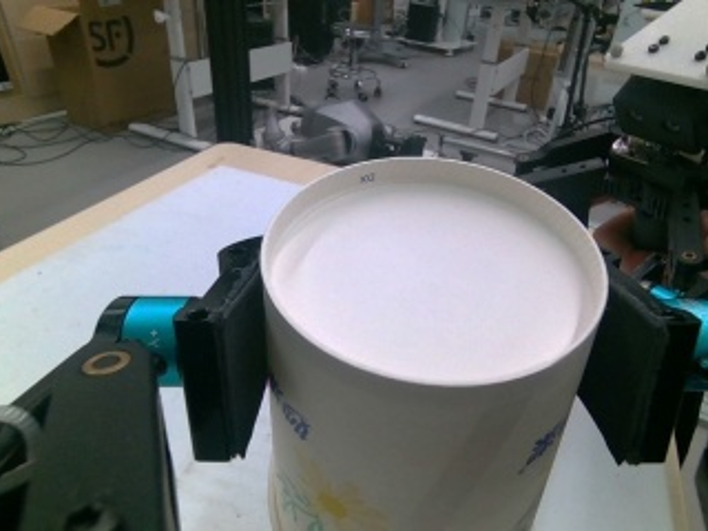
true distance the spot at pixel (693, 350) to the spot at pixel (67, 118)	2.87 metres
3D distance between the spot at pixel (286, 392) and the spot at pixel (36, 82)	2.84 metres
sensor-to-spot at pixel (36, 82) distance	2.32 metres
nearest to cam (the spot at pixel (379, 74)|the spot at pixel (67, 118))	the spot at pixel (67, 118)
the spot at pixel (206, 142) or the spot at pixel (286, 392) farther away	the spot at pixel (206, 142)
camera-to-spot at pixel (246, 138) distance	1.39 metres
spatial distance the spot at pixel (379, 74) to the spot at pixel (206, 142)	1.98 metres
depth at the spot at pixel (693, 350)	0.07 metres
